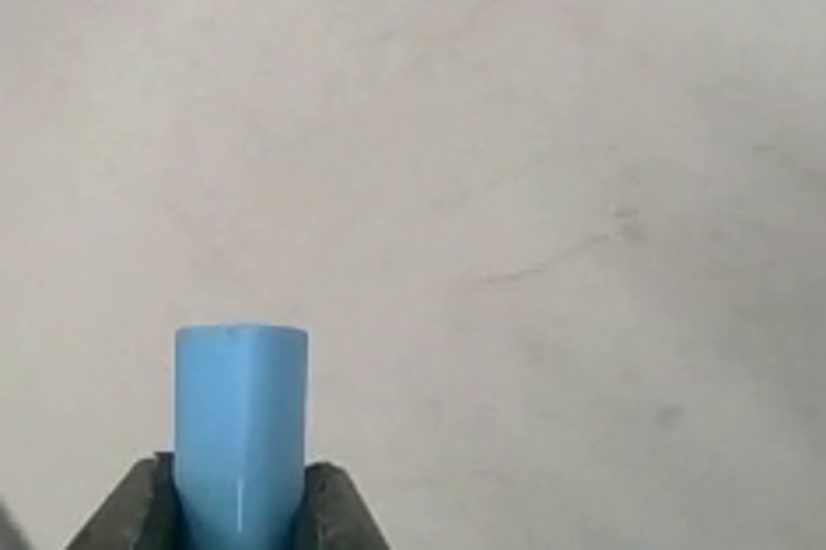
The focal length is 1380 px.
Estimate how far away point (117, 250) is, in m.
0.32
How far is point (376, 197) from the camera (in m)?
0.27
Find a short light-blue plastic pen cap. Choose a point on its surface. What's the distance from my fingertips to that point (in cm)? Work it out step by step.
Where the fingertips would meet: at (243, 499), depth ≈ 14.9 cm
Short light-blue plastic pen cap: at (239, 425), depth ≈ 13.3 cm
Forward = object depth - fingertip depth = 13.3 - 14.9 = -1.6 cm
Right of the fingertips ≈ 0.0 cm
Down from the fingertips ≈ -0.9 cm
Straight-line distance = √(forward² + right² + down²) = √((-1.6)² + 0.0² + (-0.9)²) = 1.8 cm
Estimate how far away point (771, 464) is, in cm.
22.1
